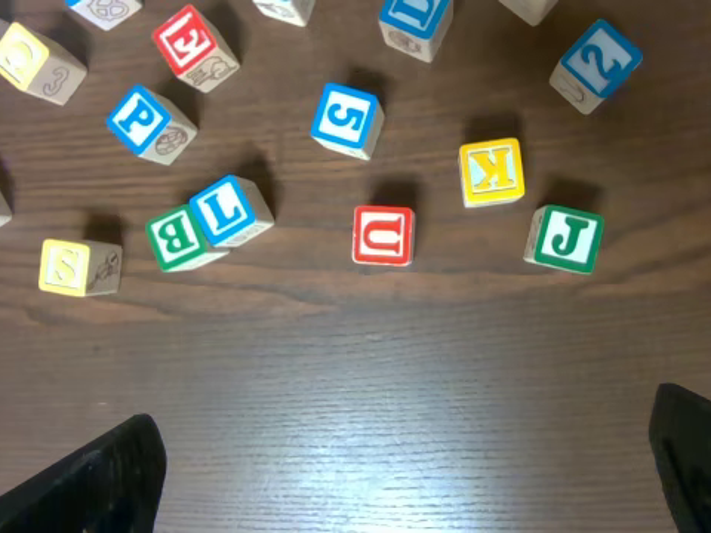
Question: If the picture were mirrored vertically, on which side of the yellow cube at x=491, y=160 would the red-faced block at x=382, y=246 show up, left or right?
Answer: Left.

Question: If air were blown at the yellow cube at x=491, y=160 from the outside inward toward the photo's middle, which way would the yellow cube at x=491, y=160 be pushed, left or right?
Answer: Left.

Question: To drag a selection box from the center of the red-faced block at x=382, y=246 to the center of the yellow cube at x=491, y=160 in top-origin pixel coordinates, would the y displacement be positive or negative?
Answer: Negative.

